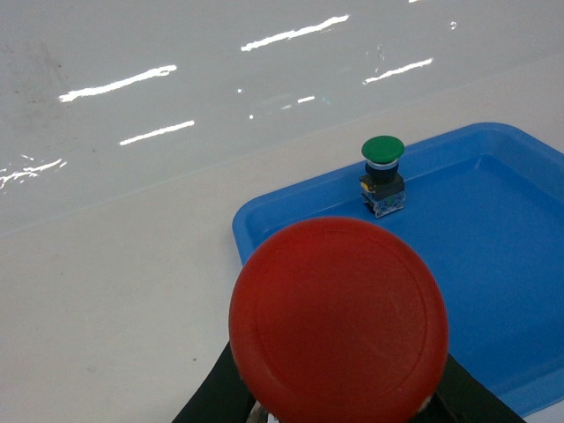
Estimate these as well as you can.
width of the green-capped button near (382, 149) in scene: 3.7 centimetres
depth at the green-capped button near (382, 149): 32.2 centimetres
